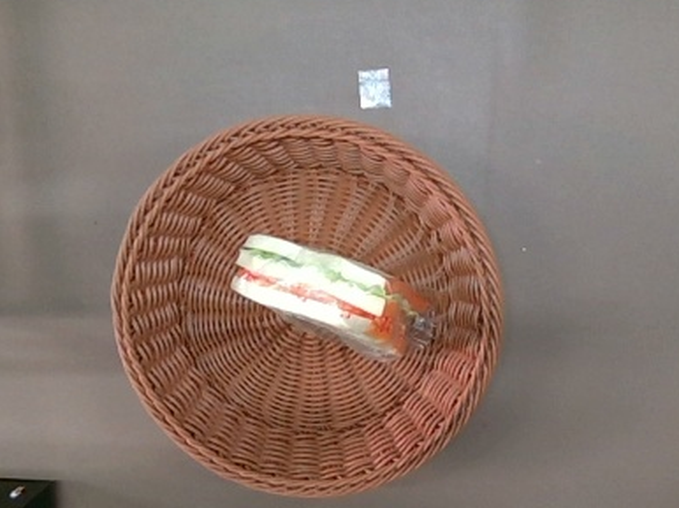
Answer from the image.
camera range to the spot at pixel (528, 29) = 0.54 metres
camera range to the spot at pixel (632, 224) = 0.54 metres
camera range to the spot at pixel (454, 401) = 0.52 metres
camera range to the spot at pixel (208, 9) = 0.56 metres
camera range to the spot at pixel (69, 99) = 0.58 metres
